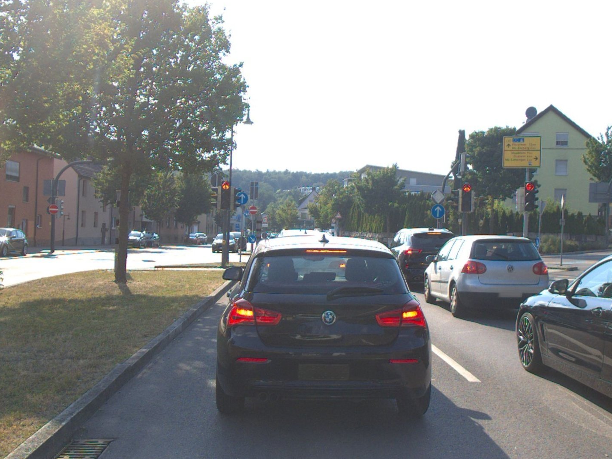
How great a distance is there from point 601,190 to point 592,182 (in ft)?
3.05

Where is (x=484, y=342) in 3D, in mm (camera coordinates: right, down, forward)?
(2504, 1506, 9710)

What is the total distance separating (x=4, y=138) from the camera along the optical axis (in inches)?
303

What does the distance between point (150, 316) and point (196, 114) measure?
6.24 meters

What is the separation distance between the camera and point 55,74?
7576 mm

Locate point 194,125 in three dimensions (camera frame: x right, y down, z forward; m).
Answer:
(-2.74, -2.43, 16.99)

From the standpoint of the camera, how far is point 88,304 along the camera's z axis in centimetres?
1300

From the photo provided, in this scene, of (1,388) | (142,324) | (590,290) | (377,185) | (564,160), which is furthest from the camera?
(564,160)

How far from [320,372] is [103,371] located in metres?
2.72

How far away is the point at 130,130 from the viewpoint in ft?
50.9

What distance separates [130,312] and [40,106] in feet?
18.6

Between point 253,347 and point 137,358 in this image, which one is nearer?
point 253,347

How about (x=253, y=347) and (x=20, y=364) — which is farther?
(x=20, y=364)

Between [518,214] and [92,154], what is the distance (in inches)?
1787

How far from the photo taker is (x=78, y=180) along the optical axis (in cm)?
6094

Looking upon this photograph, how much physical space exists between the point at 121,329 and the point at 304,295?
17.1ft

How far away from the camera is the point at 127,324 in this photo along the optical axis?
33.1ft

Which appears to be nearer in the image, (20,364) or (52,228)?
(20,364)

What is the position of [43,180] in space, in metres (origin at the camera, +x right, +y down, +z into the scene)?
(-20.53, -3.63, 53.78)

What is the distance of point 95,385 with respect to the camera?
6.26 m

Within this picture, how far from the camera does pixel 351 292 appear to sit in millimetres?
5172

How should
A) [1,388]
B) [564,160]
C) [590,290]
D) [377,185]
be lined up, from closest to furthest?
[1,388], [590,290], [377,185], [564,160]

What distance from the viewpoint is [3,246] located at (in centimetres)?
3604
